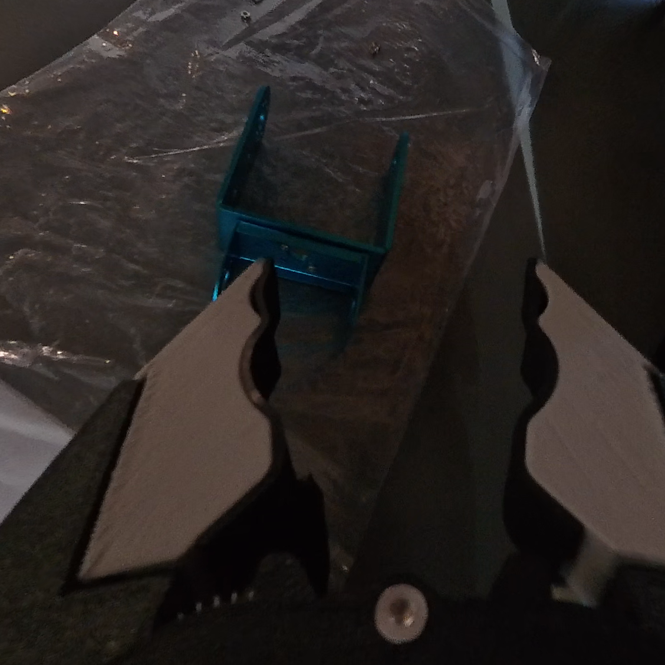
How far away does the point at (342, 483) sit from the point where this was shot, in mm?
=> About 150 millimetres from the camera.
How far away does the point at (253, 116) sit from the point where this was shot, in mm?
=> About 168 millimetres from the camera.
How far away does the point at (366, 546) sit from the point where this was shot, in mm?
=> About 144 millimetres from the camera.
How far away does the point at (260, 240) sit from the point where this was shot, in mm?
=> About 155 millimetres from the camera.
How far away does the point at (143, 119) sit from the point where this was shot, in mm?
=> About 188 millimetres from the camera.
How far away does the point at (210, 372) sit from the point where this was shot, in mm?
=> About 95 millimetres from the camera.
